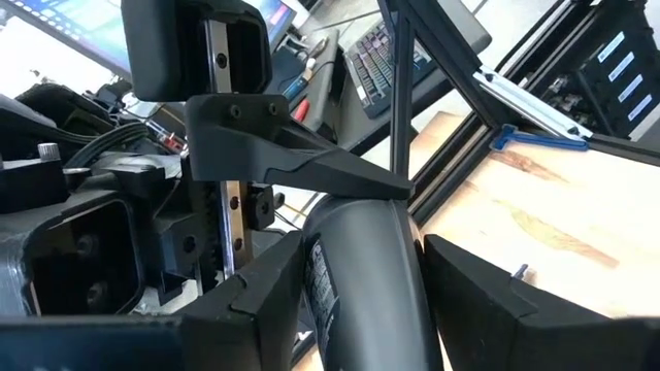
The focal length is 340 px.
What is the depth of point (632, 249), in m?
0.289
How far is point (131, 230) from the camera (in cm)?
12.6
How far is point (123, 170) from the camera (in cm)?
12.6
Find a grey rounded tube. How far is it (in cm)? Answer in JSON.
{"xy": [365, 295], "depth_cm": 8.1}
